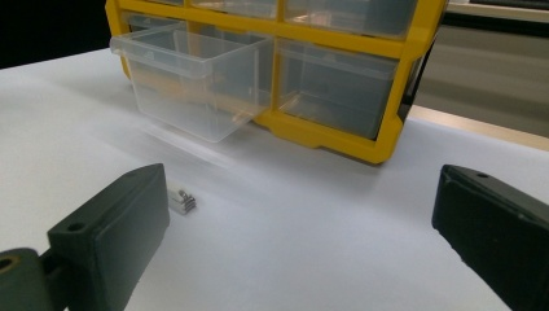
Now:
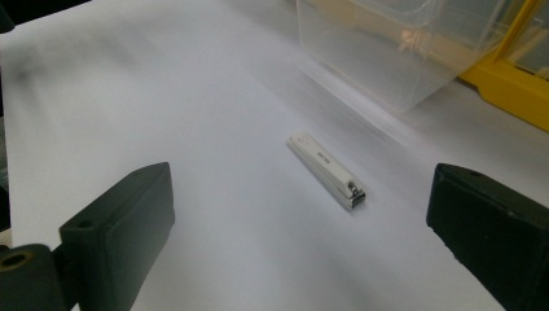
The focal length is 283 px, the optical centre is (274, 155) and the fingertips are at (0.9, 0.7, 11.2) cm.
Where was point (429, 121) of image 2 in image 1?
[240, 151]
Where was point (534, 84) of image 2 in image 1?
[295, 121]
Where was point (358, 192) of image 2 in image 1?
[188, 197]
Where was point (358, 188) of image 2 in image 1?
[187, 194]
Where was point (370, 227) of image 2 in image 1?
[201, 221]
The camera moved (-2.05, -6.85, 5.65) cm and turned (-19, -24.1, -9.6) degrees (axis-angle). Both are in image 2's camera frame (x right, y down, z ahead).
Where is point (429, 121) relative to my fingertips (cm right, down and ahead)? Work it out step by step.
Same point in image 1: (240, 151)
Lens distortion: small
Corrected for the turn = (240, 151) rotated by (19, 24.1, 9.6) degrees = (374, 54)
Shift in y = 54 − 121 = -67 px
Pixels from centre = 54 − 155 = -101 px
Depth = (focal length × move down − pixels from centre × move ahead) ÷ shift = (283 × (-6.85) − (-101) × 5.65) ÷ (-67) = (-1938.55 − (-570.65)) ÷ (-67) = -1367.9 ÷ (-67) = 20.4 cm
Right of the camera = (x − centre x) × depth ÷ focal length = (429 − 274) × 20.4 ÷ 283 = 11.2 cm
Down from the camera = (y − centre y) × depth ÷ focal length = (121 − 155) × 20.4 ÷ 283 = -2.5 cm
From the fingertips = (right, down, depth) − fingertips = (11.2, -2.5, 20.4) − (0.9, 0.7, 11.2) = (10.3, -3.2, 9.2) cm
If I closed now, would that point be between the fingertips? no
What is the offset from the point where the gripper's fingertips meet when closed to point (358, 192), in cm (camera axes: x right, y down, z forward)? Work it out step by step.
Same point in image 1: (188, 197)
Lens distortion: small
Corrected for the turn = (188, 197) rotated by (19, 24.1, 9.6) degrees = (312, 97)
Shift in y = 97 − 192 = -95 px
Pixels from centre = 97 − 155 = -58 px
Depth = (focal length × move down − pixels from centre × move ahead) ÷ shift = (283 × (-6.85) − (-58) × 5.65) ÷ (-95) = (-1938.55 − (-327.7)) ÷ (-95) = -1610.85 ÷ (-95) = 17.0 cm
Right of the camera = (x − centre x) × depth ÷ focal length = (358 − 274) × 17.0 ÷ 283 = 5.0 cm
Down from the camera = (y − centre y) × depth ÷ focal length = (192 − 155) × 17.0 ÷ 283 = 2.2 cm
From the fingertips = (right, down, depth) − fingertips = (5.0, 2.2, 17.0) − (0.9, 0.7, 11.2) = (4.1, 1.5, 5.8) cm
If I closed now, would that point be between the fingertips? no
